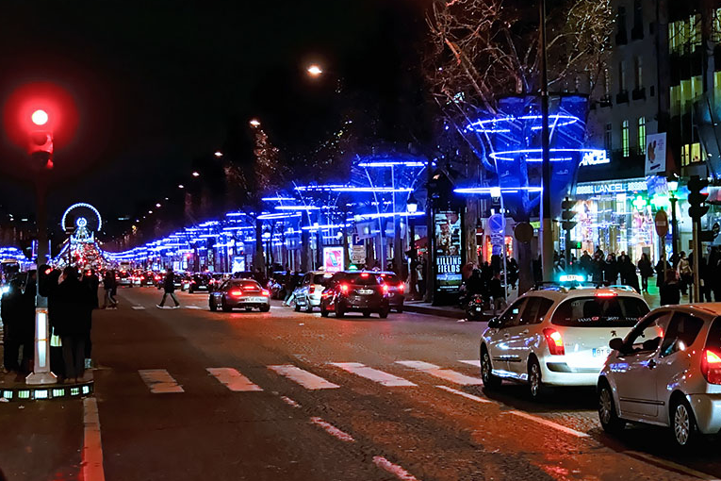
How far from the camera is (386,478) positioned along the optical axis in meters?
9.21

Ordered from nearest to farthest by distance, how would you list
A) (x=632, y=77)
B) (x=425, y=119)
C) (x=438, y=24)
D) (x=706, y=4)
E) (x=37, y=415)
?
(x=37, y=415)
(x=706, y=4)
(x=438, y=24)
(x=425, y=119)
(x=632, y=77)

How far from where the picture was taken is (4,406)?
48.6 feet

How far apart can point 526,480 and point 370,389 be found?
23.5 ft

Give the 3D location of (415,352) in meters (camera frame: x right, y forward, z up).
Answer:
(1.20, 22.63, -2.44)

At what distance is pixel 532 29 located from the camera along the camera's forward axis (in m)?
34.5

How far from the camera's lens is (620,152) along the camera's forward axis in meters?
50.6

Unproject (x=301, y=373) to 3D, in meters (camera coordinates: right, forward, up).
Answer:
(-1.07, 18.66, -2.39)

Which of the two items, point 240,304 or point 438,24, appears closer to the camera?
point 438,24

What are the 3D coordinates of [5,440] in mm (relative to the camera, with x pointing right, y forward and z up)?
(-4019, 11713, -2265)

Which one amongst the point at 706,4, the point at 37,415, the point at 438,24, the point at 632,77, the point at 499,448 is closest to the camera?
the point at 499,448

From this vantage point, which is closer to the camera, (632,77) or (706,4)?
(706,4)

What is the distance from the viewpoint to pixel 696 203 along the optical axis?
2100 cm

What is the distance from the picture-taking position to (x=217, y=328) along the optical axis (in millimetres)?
32105

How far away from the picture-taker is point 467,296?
115 ft

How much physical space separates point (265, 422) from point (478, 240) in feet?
170

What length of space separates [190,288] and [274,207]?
34.7 ft

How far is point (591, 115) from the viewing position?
53597mm

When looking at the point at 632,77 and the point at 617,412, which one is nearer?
the point at 617,412

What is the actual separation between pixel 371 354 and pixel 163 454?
38.9 feet

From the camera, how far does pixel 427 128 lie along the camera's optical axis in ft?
140

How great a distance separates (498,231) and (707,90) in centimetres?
1412

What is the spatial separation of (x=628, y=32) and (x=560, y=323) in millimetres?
39729
